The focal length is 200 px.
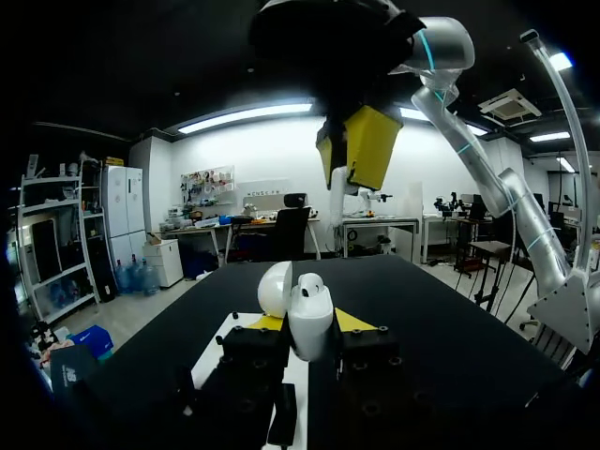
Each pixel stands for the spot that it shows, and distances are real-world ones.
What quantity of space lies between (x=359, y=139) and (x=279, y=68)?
3361mm

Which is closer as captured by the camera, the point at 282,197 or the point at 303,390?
the point at 303,390

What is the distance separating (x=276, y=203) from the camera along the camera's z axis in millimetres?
3078

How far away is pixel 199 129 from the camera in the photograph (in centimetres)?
285.0

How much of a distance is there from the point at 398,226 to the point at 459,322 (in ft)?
8.04

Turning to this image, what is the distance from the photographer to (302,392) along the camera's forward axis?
17.5cm

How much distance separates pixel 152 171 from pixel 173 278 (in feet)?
6.58

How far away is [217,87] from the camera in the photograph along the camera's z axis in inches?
89.20

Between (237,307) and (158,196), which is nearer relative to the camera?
(237,307)

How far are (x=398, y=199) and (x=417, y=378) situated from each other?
3246mm

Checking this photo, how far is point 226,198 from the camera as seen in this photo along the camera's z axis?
307.9 cm

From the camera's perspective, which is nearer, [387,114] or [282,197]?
[387,114]

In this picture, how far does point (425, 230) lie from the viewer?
8.885 ft

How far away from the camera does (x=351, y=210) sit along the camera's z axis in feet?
9.85

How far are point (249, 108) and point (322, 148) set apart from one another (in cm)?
321.2

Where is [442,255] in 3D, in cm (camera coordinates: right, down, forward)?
(232.7, 34.8, 301.6)

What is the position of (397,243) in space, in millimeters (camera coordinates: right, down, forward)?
(1418, 120, 3133)

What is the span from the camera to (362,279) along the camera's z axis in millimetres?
525

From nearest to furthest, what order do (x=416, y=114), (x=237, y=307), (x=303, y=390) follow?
(x=303, y=390)
(x=237, y=307)
(x=416, y=114)

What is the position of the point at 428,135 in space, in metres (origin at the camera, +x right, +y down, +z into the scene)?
(2.170, -1.901, 2.922)

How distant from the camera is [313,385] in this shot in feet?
0.62

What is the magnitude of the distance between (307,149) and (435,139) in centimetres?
247.1

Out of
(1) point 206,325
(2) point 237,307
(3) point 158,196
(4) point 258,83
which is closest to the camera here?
(1) point 206,325
